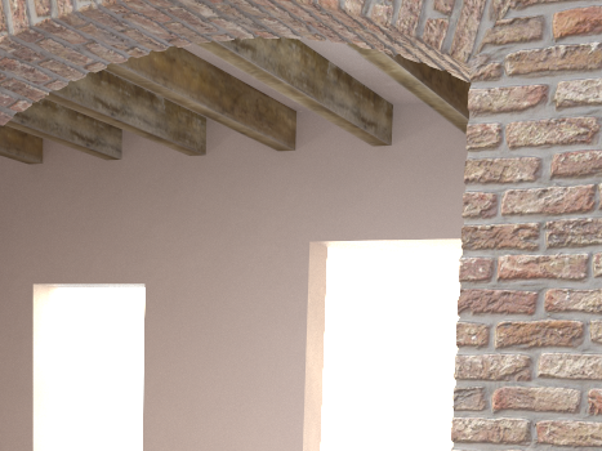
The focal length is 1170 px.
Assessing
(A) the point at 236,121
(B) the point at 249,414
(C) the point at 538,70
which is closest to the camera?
(C) the point at 538,70

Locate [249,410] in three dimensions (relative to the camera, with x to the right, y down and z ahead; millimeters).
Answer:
(-285, 983, 6392)

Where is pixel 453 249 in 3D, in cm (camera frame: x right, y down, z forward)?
(81, 13, 644)

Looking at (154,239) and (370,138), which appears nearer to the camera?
(370,138)

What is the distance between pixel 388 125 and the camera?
6.22 meters

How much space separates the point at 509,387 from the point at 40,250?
470cm

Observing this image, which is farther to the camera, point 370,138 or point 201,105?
point 370,138

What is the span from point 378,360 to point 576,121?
647cm

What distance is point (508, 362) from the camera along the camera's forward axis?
2.87 meters

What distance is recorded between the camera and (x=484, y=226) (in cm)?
295

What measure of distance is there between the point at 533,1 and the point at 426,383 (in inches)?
248

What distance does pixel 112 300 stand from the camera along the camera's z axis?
10.3 m

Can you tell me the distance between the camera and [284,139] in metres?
6.36

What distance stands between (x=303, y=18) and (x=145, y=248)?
3.55 m

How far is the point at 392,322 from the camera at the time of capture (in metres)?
9.23

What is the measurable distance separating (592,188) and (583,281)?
21 cm

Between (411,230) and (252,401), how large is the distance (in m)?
1.25

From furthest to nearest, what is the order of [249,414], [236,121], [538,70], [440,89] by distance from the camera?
[249,414] → [236,121] → [440,89] → [538,70]

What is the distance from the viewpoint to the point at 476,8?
120 inches

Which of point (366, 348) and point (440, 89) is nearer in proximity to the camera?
point (440, 89)

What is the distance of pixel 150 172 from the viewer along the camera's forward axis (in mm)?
6842

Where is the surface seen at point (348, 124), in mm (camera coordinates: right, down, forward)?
(226, -449, 5837)

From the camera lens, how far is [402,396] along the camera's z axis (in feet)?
29.9
